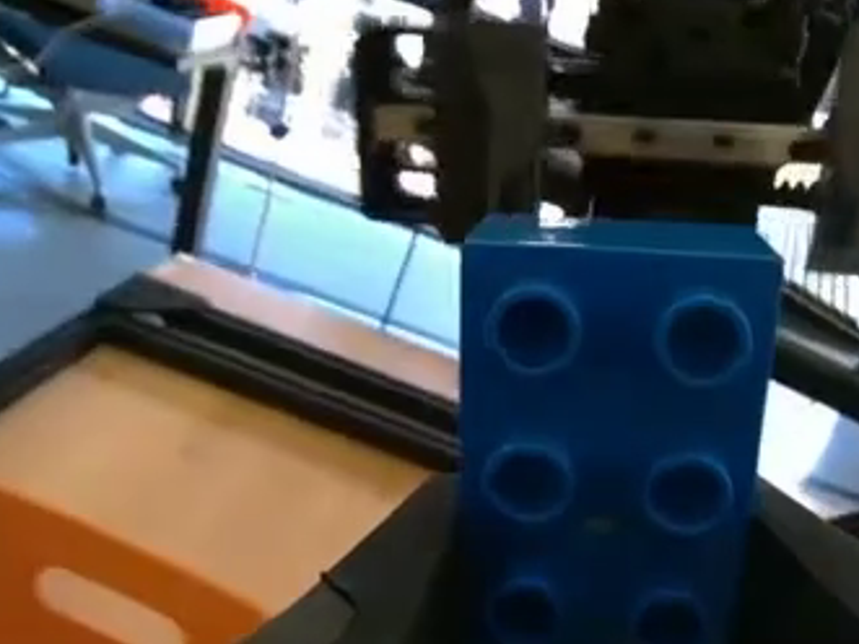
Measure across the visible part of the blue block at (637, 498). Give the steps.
Actual size ~ 3.0 cm
Opposite edges: (464, 492), (749, 503)
Size in pixels = sqrt((749 - 464)**2 + (503 - 492)**2) = 285 px
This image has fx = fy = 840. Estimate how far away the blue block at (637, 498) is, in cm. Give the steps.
Depth = focal length * actual size / size in pixels = 840 * 3.0 / 285 = 8.8 cm
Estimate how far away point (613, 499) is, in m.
0.09
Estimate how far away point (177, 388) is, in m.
0.61
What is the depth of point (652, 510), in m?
0.09
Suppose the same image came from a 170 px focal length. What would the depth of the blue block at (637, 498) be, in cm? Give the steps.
Depth = focal length * actual size / size in pixels = 170 * 3.0 / 285 = 1.8 cm
